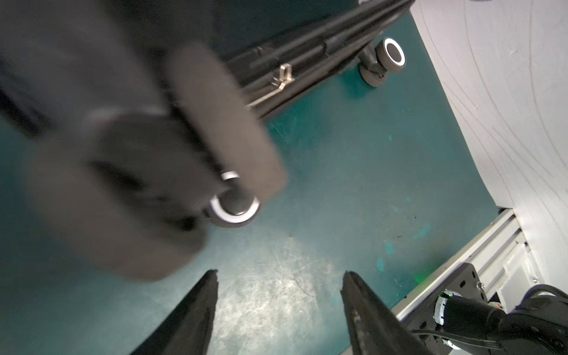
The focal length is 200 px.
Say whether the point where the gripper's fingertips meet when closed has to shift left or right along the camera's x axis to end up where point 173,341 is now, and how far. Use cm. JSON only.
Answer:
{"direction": "left", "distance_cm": 3.3}

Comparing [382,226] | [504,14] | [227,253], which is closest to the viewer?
[227,253]

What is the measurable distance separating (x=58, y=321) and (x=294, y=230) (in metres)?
0.220

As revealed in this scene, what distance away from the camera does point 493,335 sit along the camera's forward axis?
22.1 centimetres

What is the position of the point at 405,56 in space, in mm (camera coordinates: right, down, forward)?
(244, -217, 392)

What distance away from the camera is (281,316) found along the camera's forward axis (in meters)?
0.222

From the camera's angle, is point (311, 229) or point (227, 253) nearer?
point (227, 253)

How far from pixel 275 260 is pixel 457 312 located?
0.834 feet

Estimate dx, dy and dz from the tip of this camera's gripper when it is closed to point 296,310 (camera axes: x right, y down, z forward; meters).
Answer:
(0.017, 0.097, 0.134)

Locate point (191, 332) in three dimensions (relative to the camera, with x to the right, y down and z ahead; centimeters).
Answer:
(-3.2, 5.3, 7.1)

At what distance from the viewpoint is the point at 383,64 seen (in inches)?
12.46

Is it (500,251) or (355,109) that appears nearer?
(355,109)

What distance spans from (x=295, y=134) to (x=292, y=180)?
6.1 cm

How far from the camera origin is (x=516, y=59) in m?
0.362

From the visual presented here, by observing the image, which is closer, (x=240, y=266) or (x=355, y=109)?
(x=240, y=266)

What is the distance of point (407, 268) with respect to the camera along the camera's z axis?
29.7 cm

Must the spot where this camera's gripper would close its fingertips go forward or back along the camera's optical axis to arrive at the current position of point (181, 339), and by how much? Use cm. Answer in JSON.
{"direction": "back", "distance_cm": 3.2}

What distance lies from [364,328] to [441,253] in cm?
34.6

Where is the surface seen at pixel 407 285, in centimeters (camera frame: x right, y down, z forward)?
(18.5, 15.4, 29.1)

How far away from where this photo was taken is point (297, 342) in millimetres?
223

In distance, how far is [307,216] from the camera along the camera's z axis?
0.255 metres

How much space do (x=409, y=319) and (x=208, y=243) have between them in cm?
28.5

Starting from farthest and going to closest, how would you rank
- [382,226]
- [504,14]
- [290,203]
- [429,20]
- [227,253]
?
[429,20] > [504,14] > [382,226] > [290,203] > [227,253]

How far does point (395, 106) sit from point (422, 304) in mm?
296

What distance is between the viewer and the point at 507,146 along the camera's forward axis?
1.342 ft

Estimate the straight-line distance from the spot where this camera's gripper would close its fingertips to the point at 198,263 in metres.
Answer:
0.143

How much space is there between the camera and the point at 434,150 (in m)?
0.371
